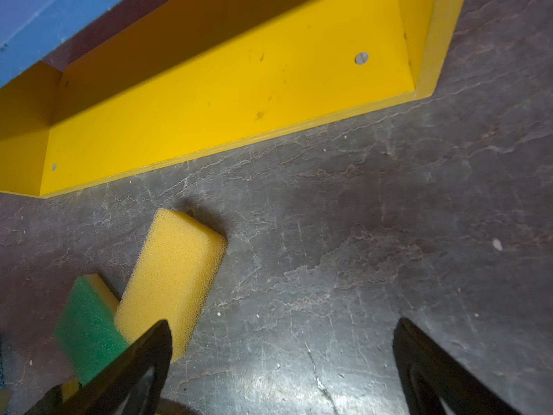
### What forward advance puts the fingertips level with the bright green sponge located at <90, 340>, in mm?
88 millimeters.

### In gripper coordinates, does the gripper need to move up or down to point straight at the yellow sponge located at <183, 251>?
Down.

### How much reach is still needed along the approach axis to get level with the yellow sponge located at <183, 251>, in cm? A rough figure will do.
10 centimeters.

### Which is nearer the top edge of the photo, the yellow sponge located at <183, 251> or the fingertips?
The yellow sponge located at <183, 251>.

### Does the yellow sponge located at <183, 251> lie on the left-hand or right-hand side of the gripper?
Left.

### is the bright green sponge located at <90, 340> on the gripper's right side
No.

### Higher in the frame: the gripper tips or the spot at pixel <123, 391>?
The gripper tips.

